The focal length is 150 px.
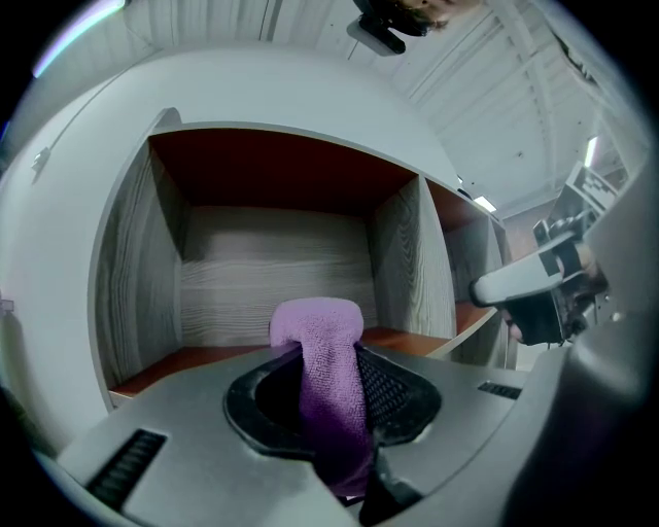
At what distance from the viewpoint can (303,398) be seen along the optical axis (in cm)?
7.8

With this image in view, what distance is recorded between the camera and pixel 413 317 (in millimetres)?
189

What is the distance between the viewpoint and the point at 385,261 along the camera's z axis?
24.2 centimetres

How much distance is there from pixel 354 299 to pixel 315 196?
0.565 ft

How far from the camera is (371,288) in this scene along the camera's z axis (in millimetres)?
268

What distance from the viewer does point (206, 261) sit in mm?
180

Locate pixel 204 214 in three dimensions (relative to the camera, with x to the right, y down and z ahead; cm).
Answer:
(-18.7, -7.5, 18.9)

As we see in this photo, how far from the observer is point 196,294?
0.167 m

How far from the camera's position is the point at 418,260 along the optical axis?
7.22 inches

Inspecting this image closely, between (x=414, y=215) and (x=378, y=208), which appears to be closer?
(x=414, y=215)

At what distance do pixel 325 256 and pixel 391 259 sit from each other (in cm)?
10.3

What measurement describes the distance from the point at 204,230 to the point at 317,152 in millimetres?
186

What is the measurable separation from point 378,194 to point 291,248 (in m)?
0.154

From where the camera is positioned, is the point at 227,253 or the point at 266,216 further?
the point at 266,216

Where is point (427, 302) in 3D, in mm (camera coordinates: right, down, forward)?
(120, 46, 170)

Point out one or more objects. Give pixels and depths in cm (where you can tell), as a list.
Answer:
- open shelf (271, 261): 21.4 cm
- cloth (324, 355)

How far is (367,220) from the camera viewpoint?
0.285 m
